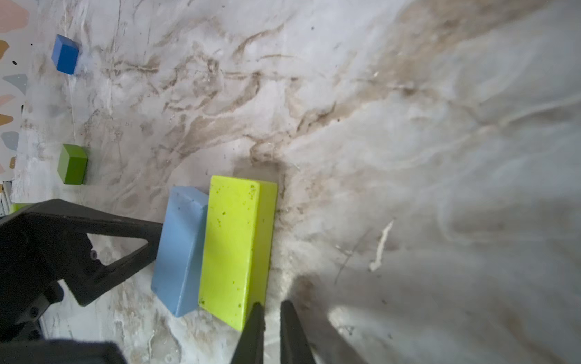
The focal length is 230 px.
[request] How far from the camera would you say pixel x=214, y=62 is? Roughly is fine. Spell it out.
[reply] five inches
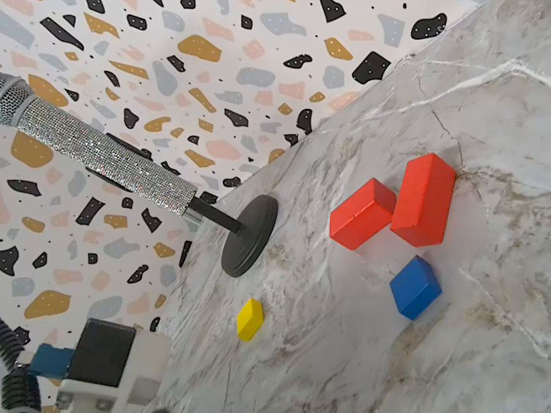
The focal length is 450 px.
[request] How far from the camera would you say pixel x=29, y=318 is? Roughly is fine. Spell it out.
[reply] thirty-three inches
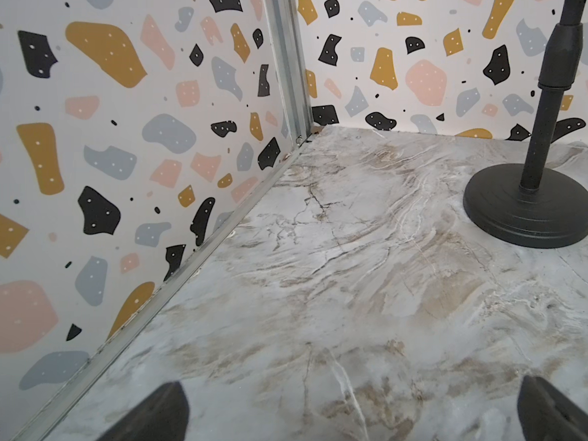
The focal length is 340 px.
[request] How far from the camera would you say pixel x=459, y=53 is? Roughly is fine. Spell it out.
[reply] sixteen inches
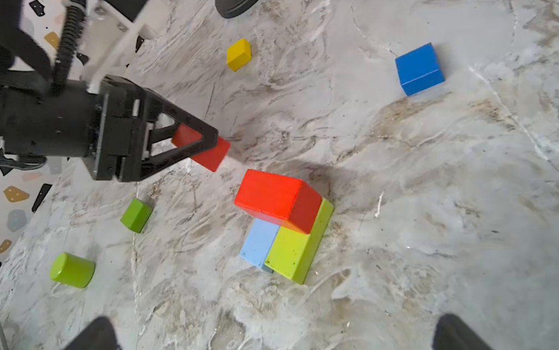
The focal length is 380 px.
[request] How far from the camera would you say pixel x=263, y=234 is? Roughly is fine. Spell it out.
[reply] twelve inches
